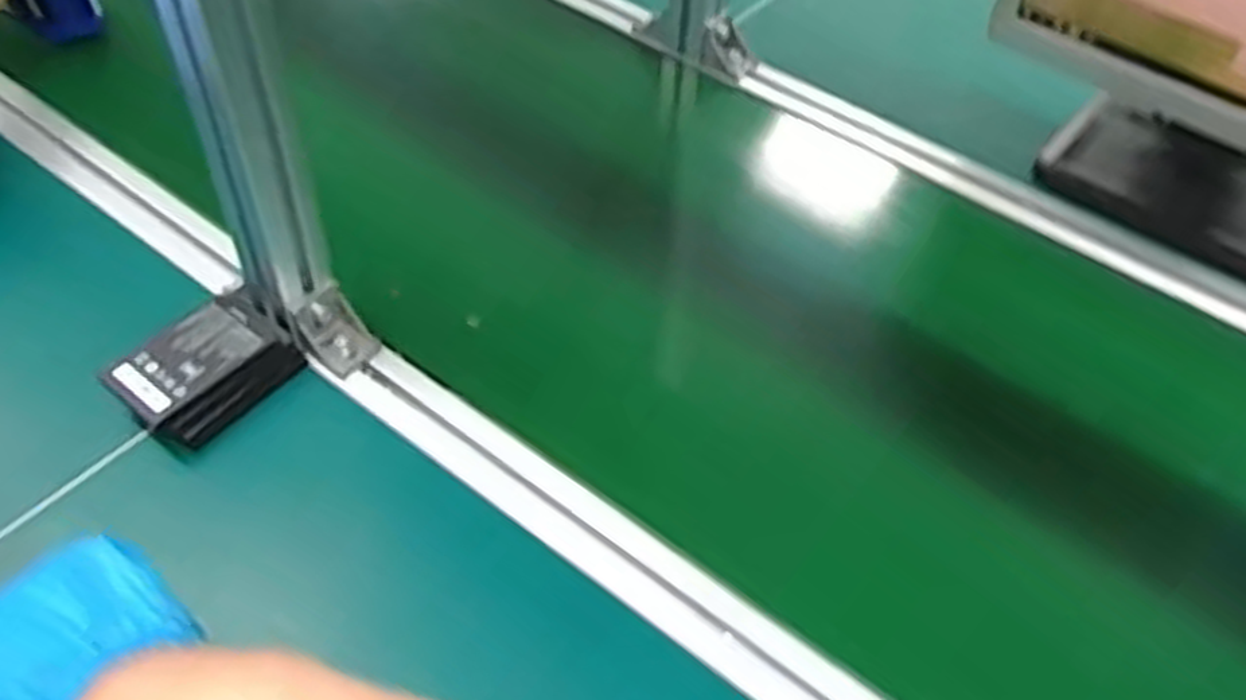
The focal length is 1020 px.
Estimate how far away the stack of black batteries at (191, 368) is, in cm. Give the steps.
Endpoints: (137, 422), (271, 320)
Physical span ≈ 10.4 cm
Span in the image = √((271 − 137)² + (422 − 320)²) = 168 px
Depth = focal length × physical span / span in the image = 1020 × 10.4 / 168 = 63.1 cm
